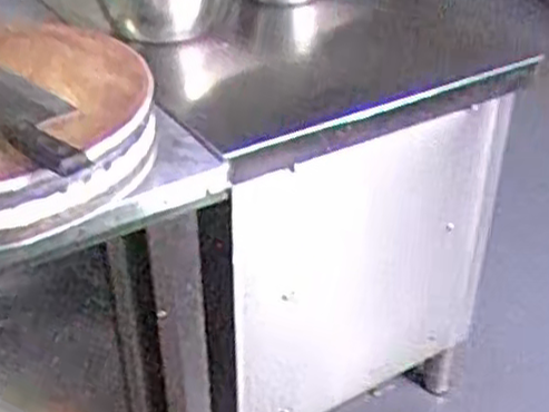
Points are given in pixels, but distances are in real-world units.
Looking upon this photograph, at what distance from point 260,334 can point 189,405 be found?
0.539 feet

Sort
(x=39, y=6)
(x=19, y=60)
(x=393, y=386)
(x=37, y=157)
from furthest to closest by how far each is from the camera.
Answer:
1. (x=393, y=386)
2. (x=39, y=6)
3. (x=19, y=60)
4. (x=37, y=157)

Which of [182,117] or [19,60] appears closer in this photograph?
[182,117]

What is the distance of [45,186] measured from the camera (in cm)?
87.4

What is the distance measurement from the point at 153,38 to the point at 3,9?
0.893ft

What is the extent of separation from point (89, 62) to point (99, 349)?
39.3 cm

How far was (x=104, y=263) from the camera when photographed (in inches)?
42.29

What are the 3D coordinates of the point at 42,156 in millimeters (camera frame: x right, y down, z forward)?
(-241, -52, 875)

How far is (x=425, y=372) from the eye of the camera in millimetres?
1753

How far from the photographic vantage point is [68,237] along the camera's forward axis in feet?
3.52

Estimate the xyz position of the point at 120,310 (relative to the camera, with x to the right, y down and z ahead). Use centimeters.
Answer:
(-20.1, 13.6, 109.7)

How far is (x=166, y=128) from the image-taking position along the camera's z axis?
1.12 m

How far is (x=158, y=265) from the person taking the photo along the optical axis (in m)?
1.04

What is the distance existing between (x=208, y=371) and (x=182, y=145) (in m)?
0.31

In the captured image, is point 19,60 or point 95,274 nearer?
point 95,274

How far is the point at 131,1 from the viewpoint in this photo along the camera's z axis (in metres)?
1.30

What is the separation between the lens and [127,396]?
1211mm

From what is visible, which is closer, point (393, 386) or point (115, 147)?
point (115, 147)

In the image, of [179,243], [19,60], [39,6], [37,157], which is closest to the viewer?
[37,157]

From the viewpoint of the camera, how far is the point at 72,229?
3.501ft

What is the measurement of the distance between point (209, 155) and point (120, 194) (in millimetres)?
133

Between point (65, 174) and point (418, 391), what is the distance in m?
1.14

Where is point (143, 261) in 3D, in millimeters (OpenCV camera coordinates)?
(-164, 69, 1045)
